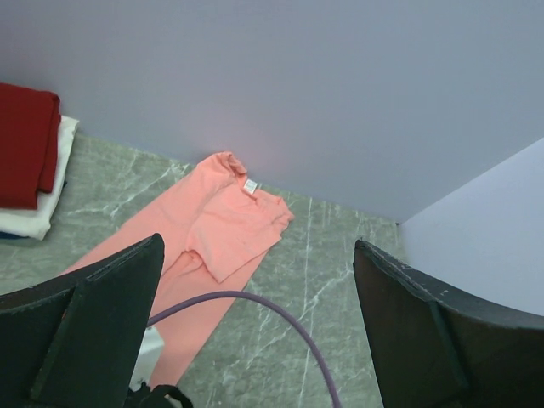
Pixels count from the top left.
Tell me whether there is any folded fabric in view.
Yes, there is a stack of folded fabric at the left.

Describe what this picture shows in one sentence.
A robot gripper's two dark fingers are above a grey-green marbled surface with a crumpled coral-coloured garment on it and a stack of folded fabric at the left.

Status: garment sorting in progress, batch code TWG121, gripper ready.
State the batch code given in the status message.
TWG121

Check which of the point at [38, 217] and the spot at pixel [437, 262] is farther from the camera.
The spot at pixel [437, 262]

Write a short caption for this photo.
Gripper over a crumpled coral garment

Distance of the deep red t-shirt at [25, 144] from the lens?
18.3 inches

Estimate the distance between the camera and the spot at pixel [62, 79].
20.6 inches

